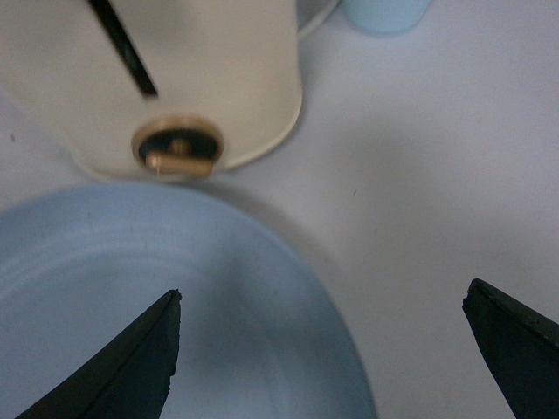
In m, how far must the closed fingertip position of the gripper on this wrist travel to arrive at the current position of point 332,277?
0.074

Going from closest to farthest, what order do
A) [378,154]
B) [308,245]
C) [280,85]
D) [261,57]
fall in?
1. [261,57]
2. [280,85]
3. [308,245]
4. [378,154]

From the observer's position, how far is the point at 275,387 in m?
0.147

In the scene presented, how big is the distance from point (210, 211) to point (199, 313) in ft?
0.157

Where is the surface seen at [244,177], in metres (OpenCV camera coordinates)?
(-0.019, -0.020, 0.194)

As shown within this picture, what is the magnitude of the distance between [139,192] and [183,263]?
0.130 feet

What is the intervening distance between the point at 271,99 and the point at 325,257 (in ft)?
0.263

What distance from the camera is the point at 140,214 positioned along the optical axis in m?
0.167

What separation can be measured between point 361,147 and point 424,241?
63mm

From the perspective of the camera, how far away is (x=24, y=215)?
0.529 ft

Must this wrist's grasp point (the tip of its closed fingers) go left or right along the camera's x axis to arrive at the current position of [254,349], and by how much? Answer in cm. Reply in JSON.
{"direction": "left", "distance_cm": 1.9}

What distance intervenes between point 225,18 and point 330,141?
103 millimetres

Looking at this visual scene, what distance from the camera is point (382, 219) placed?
183 millimetres

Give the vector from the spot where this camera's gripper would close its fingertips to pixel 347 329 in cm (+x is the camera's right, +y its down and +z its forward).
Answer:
(1.9, 2.4, 3.8)

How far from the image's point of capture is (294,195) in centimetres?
18.9

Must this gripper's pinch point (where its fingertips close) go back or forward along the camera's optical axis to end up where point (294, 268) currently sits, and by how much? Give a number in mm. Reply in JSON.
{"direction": "forward", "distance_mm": 48}

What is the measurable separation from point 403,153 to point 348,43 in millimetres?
91

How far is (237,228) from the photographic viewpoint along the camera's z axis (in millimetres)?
157

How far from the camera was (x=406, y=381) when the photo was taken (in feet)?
0.501

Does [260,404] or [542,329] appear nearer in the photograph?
[542,329]

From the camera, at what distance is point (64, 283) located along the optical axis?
17.0 centimetres

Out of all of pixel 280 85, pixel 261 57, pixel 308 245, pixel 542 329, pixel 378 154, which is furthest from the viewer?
pixel 378 154

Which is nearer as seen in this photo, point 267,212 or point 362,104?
point 267,212

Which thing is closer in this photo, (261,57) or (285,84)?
(261,57)

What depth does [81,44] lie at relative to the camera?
4.16 inches

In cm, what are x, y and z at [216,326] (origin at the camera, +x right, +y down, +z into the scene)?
(-2.9, 5.1, 15.9)

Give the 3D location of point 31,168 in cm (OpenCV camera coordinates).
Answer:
(-14.7, -2.7, 20.3)
